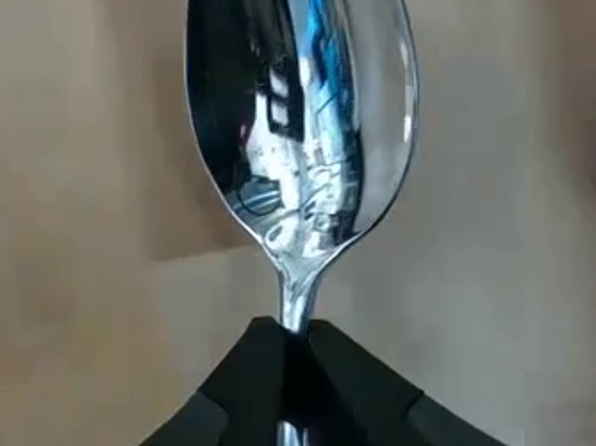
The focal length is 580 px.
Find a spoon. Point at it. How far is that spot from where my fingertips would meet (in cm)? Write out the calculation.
Where the fingertips would meet: at (297, 341), depth ≈ 11.0 cm
Spoon: at (297, 111), depth ≈ 9.9 cm
Ahead = object depth - fingertip depth = 9.9 - 11.0 = -1.1 cm
Right of the fingertips ≈ -0.1 cm
Down from the fingertips ≈ -4.1 cm
Straight-line distance = √(ahead² + right² + down²) = √((-1.1)² + (-0.1)² + (-4.1)²) = 4.2 cm
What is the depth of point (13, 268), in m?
0.114
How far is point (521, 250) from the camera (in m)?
0.141
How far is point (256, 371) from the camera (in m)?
0.079
